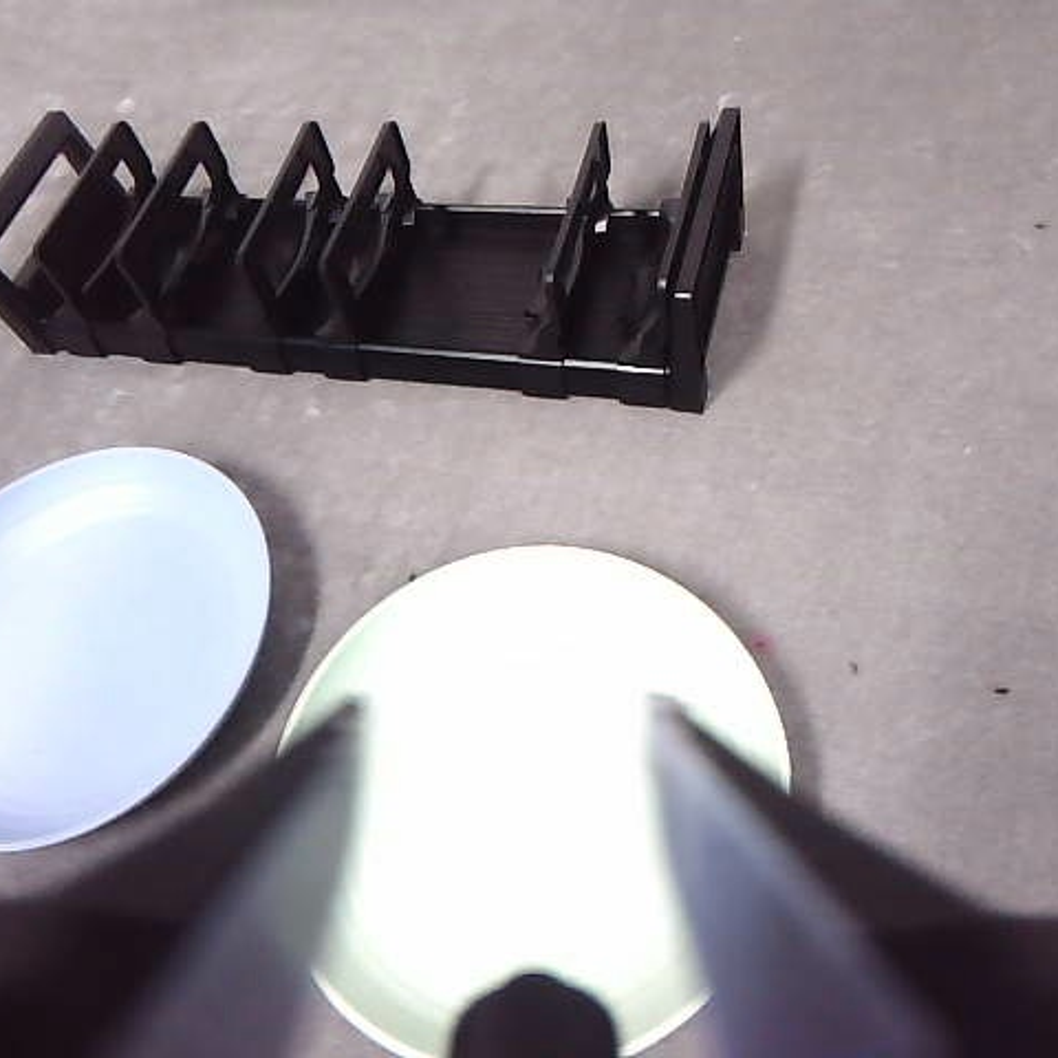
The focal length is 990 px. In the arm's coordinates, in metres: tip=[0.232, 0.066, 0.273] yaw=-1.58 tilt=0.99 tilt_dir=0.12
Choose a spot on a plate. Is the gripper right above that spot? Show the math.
Plate: at (67, 649)
Where the gripper would land: (655, 1019)
Gap right in the image: about -0.272 m
Gap up in the image: about 0.168 m
Image right, in the arm's axes = (cos(yaw), sin(yaw)) = (cos(-1.58), sin(-1.58)) = (-0.009, -1.000)
Image up, in the arm's axes = (-sin(yaw), cos(yaw)) = (1.000, -0.009)
Move = gap right * image right + gap up * image up = -0.272 * (-0.009, -1.000) + 0.168 * (1.000, -0.009) = (0.170, 0.270) m
Goal = tip + move = (0.232, 0.066) + (0.170, 0.270) = (0.402, 0.336) m
Distance to move = sqrt(0.170^2 + 0.270^2) = 0.319 m
Lined up (within 0.02 m)? 0.319 >= 0.02, so no
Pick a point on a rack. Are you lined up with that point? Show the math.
Rack: at (585, 296)
Where the gripper would land: (655, 1019)
Gap right in the image: about -0.012 m
Gap up in the image: about 0.336 m
Image right, in the arm's axes = (cos(yaw), sin(yaw)) = (cos(-1.58), sin(-1.58)) = (-0.009, -1.000)
Image up, in the arm's axes = (-sin(yaw), cos(yaw)) = (1.000, -0.009)
Move = gap right * image right + gap up * image up = -0.012 * (-0.009, -1.000) + 0.336 * (1.000, -0.009) = (0.336, 0.009) m
Goal = tip + move = (0.232, 0.066) + (0.336, 0.009) = (0.568, 0.075) m
Distance to move = sqrt(0.336^2 + 0.009^2) = 0.336 m
Lined up (within 0.02 m)? 0.336 >= 0.02, so no
